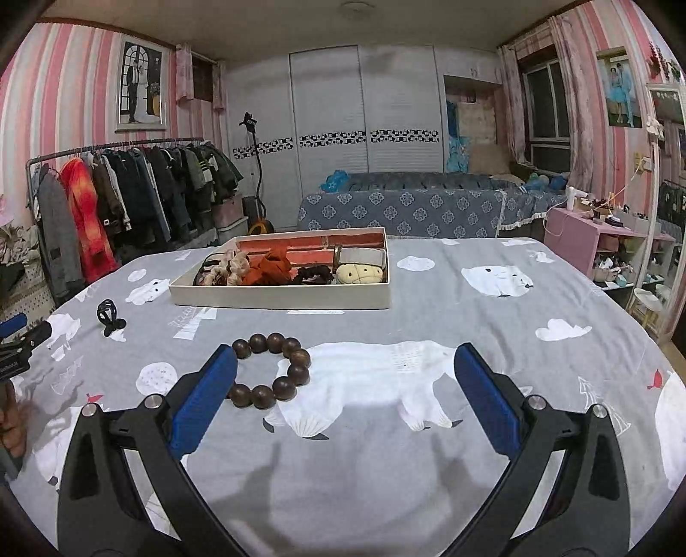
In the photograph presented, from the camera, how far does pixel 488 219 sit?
144.9cm

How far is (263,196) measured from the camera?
3.505 meters

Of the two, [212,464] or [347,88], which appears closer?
[212,464]

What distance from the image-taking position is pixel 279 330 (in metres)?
0.291

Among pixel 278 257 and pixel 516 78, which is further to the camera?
pixel 516 78

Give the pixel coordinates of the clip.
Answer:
(109, 317)

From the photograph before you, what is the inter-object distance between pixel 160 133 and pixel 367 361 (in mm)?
2910

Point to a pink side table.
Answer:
[600, 244]

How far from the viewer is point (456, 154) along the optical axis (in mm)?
3041

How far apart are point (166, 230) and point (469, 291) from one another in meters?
1.956

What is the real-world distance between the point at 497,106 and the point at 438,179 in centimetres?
161.4

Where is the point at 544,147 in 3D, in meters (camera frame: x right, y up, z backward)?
(2.422, 1.507, -2.219)

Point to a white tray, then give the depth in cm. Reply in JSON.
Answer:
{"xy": [283, 296], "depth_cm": 32.4}

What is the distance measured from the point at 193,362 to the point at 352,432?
18.5 centimetres

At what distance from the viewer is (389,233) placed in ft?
5.075

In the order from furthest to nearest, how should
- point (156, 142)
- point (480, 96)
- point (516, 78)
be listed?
1. point (480, 96)
2. point (516, 78)
3. point (156, 142)

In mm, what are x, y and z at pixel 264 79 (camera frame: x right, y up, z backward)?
(-1067, 2646, -2796)

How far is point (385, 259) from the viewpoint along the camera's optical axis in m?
0.355

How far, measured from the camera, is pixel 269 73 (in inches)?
108.69

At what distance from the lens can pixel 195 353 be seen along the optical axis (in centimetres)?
25.6
